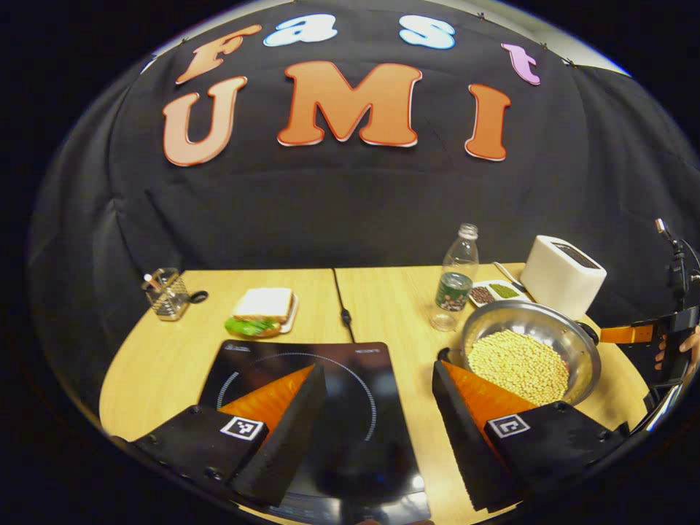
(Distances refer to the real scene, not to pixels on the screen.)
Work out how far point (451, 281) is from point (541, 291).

Approximately 12.3 in

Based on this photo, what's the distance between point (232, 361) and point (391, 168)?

Approximately 23.1 in

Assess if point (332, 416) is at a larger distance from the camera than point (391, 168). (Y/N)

N

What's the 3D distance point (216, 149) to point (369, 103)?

Approximately 16.6 in

